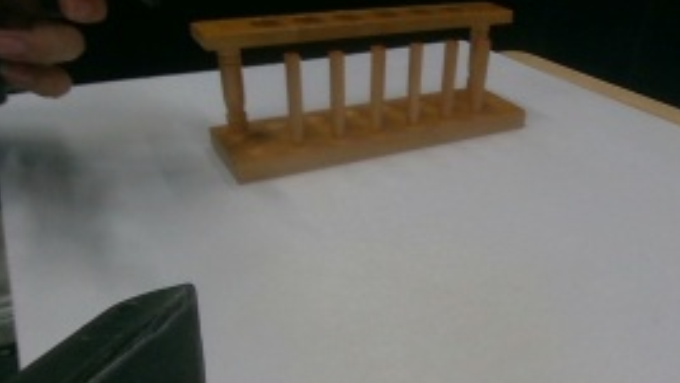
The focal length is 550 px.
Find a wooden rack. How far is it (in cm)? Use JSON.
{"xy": [290, 143], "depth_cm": 37.6}
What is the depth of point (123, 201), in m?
0.33
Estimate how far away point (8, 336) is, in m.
1.11
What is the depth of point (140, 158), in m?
0.38
